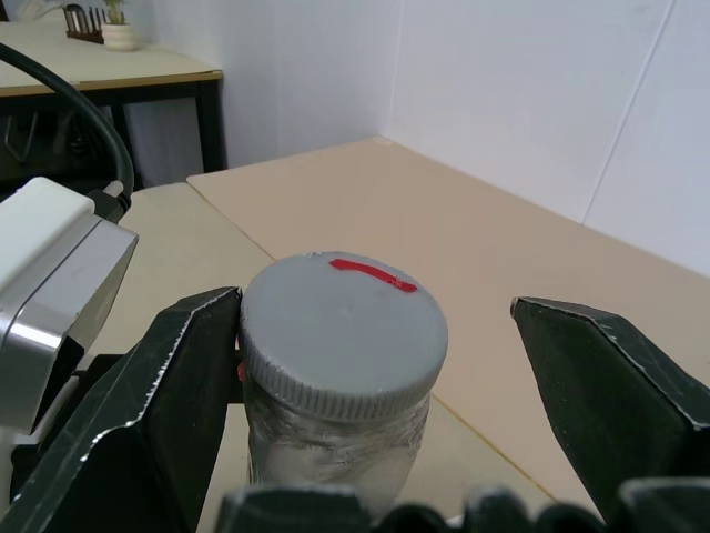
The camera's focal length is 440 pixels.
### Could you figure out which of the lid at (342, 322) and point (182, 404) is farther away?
the lid at (342, 322)

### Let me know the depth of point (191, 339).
0.070m

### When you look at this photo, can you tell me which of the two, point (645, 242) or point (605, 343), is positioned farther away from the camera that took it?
point (645, 242)

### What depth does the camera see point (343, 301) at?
0.090m

